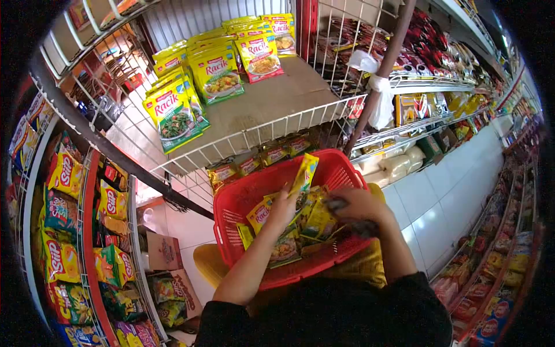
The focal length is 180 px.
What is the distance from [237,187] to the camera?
19.28 inches

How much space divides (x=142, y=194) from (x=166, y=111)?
4.594 ft

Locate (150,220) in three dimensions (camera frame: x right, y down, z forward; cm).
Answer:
(-86.9, 27.6, 95.2)

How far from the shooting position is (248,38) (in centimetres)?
36.6

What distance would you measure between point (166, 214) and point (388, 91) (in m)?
1.429

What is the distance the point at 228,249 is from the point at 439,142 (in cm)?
135.0

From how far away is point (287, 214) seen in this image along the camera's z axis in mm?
364

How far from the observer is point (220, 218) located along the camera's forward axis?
444 mm

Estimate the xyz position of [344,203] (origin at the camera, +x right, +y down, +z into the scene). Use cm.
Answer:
(14.7, 5.4, 38.0)

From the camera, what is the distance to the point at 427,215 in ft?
3.140

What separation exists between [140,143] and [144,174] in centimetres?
188.4

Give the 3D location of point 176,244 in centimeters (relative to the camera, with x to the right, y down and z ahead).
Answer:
(-67.6, 42.4, 97.8)

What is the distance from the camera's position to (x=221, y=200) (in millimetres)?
458

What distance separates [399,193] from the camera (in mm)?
1035

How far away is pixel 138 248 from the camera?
0.615 metres

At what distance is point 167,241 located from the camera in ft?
2.937

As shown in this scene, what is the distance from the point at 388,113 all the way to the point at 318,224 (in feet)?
1.284
